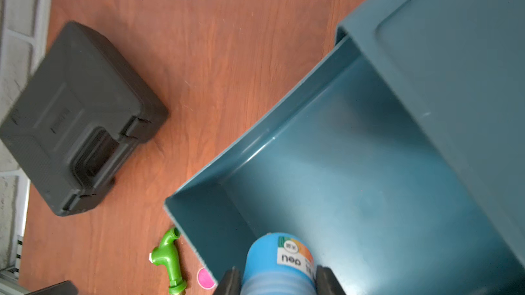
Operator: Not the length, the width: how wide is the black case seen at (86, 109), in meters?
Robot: 0.189
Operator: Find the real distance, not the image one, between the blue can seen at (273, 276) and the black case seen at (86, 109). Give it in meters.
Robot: 0.385
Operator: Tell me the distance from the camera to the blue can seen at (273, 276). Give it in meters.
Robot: 0.084
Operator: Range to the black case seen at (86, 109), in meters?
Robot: 0.323
